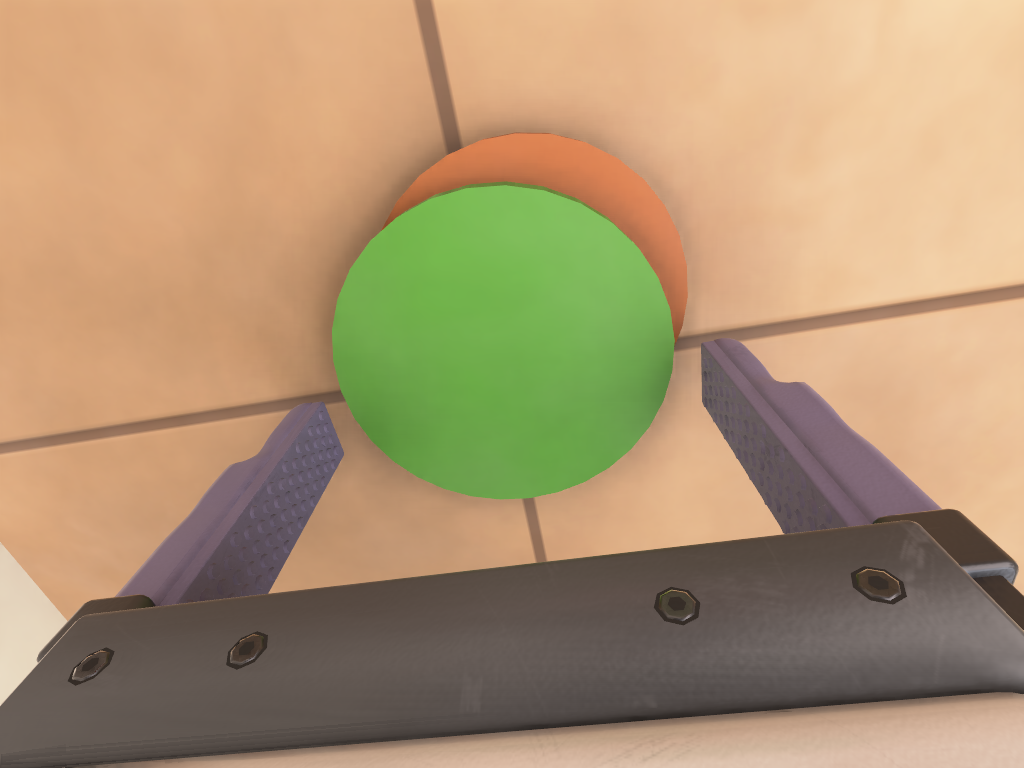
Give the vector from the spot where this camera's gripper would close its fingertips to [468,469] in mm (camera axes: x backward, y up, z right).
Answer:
(-8, -22, -13)

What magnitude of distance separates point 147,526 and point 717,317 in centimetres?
23.0

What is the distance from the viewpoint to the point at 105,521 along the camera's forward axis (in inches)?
8.08

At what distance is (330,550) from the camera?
0.210 meters

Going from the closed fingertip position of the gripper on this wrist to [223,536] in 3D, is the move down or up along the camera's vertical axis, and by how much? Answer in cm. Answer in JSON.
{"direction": "down", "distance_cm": 2.6}

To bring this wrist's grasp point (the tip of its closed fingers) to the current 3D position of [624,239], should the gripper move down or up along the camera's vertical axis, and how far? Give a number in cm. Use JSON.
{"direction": "up", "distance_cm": 4.1}

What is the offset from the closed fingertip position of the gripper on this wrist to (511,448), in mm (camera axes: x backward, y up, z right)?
(-4, -15, 0)

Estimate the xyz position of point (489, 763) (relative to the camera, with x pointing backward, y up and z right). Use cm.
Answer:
(-4.5, -3.3, -0.2)

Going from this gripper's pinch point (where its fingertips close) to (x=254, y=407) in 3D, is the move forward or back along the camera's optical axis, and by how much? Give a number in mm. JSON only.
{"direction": "forward", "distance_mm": 27}

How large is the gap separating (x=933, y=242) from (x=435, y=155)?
0.478 feet

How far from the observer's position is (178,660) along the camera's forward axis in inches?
2.42

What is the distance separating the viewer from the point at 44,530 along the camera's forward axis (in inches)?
8.20

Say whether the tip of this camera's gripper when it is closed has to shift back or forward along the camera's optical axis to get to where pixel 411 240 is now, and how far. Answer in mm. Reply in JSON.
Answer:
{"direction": "back", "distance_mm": 24}

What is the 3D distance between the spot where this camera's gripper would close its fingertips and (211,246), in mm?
102

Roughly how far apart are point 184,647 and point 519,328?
0.099 metres

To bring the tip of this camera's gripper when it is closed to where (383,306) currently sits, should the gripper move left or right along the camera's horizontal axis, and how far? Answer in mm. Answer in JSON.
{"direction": "left", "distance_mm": 34}

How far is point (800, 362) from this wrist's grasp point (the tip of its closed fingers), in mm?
96

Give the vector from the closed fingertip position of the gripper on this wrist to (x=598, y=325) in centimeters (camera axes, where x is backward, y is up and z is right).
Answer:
(1.5, 2.1, 2.4)

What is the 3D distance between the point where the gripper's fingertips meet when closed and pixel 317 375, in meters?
0.069

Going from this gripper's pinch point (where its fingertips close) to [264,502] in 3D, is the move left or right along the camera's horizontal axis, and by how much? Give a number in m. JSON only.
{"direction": "left", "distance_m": 0.057}
